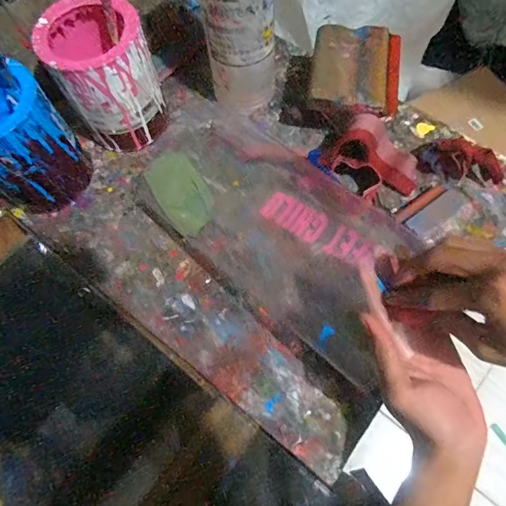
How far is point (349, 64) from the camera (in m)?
0.457
